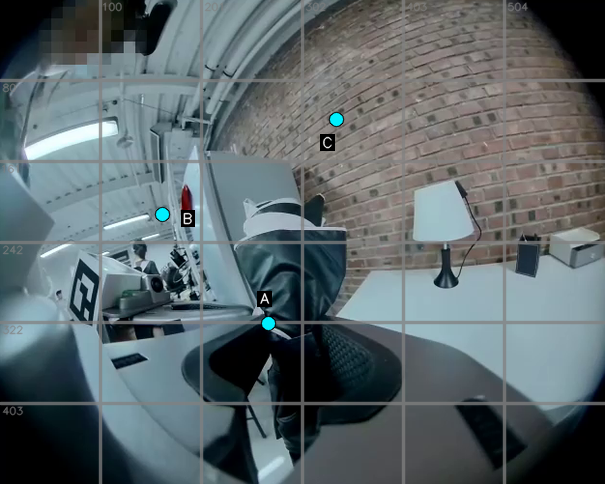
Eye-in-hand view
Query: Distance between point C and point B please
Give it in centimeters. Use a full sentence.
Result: The distance from point C to point B is 461.2 centimeters.
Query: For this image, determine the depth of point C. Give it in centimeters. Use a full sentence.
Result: The estimated depth of point C from the camera is 62.2 centimeters.
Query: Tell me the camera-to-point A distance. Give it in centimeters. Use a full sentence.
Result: Point A lies at roughly 9.0 centimeters from the camera.
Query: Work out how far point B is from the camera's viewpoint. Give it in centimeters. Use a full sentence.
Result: From the lens, point B is about 299.5 centimeters away.
